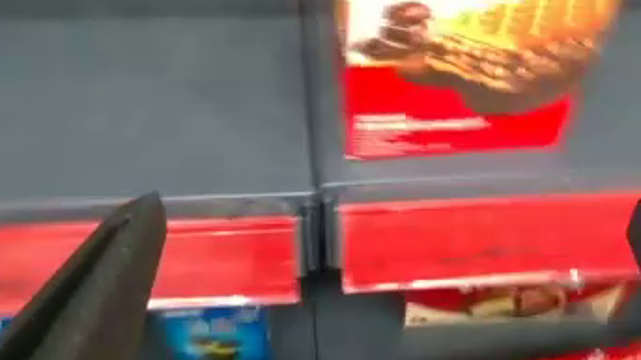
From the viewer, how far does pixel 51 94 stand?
0.300 m

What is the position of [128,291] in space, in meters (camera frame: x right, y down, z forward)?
(-0.032, 0.019, 0.102)

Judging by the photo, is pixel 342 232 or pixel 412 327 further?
pixel 412 327

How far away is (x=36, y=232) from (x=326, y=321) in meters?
0.447

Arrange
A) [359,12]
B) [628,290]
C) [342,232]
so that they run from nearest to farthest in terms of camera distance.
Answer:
[359,12] → [342,232] → [628,290]

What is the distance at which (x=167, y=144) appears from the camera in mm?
273

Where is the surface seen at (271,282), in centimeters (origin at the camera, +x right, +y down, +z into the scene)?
(-2.0, 4.3, 25.4)

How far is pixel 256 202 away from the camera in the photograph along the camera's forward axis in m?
0.250

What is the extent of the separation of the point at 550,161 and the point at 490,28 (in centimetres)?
7.0

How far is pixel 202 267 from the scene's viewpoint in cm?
25.2

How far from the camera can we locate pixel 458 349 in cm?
62.6

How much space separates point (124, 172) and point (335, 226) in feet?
0.300

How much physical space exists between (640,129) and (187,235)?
203 millimetres

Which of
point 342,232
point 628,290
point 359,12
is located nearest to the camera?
point 359,12

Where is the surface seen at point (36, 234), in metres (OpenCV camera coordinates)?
(-0.111, 0.022, 0.246)

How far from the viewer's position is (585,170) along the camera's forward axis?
254 mm

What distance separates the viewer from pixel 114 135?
27.8 centimetres

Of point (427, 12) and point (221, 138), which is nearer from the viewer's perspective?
point (427, 12)

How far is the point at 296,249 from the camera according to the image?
0.250 m

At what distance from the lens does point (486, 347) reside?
24.66 inches

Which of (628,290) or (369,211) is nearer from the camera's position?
(369,211)

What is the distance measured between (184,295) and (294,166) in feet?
0.233

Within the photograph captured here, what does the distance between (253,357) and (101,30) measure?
0.349m
